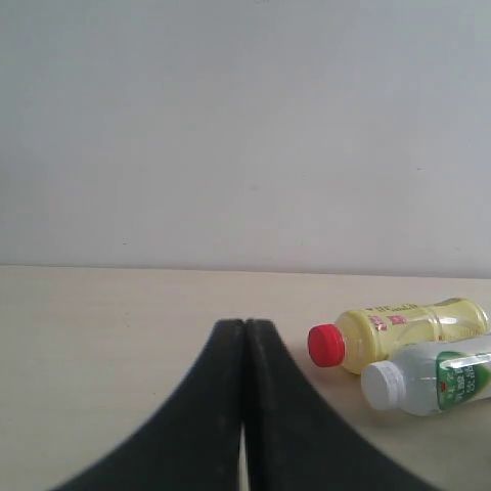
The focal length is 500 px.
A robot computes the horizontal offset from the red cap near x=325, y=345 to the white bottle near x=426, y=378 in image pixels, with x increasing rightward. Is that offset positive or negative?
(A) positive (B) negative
A
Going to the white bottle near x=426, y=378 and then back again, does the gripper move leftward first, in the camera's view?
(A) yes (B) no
B
